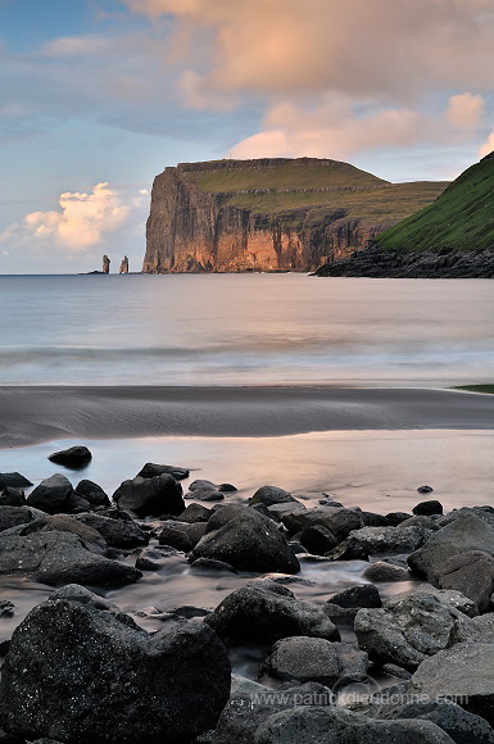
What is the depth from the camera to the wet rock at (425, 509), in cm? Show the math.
Opposite edges: (412, 511), (442, 506)
True size parallel to the image plane ≈ 34.8 cm
Apparent size = √((442 - 412)² + (511 - 506)²) = 30 px
Focal length ≈ 860 px
Distance = focal length × true size / apparent size = 860 × 34.8 / 30 = 997.6 cm
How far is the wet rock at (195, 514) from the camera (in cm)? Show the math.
Opposite edges: (181, 513), (212, 513)
True size parallel to the image plane ≈ 34.6 cm
Apparent size = 212 - 181 = 31 px
Distance = focal length × true size / apparent size = 860 × 34.6 / 31 = 959.9 cm
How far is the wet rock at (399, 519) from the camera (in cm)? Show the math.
Opposite edges: (384, 518), (411, 515)
True size parallel to the image plane ≈ 29.5 cm
Apparent size = √((411 - 384)² + (518 - 515)²) = 27 px
Distance = focal length × true size / apparent size = 860 × 29.5 / 27 = 939.6 cm
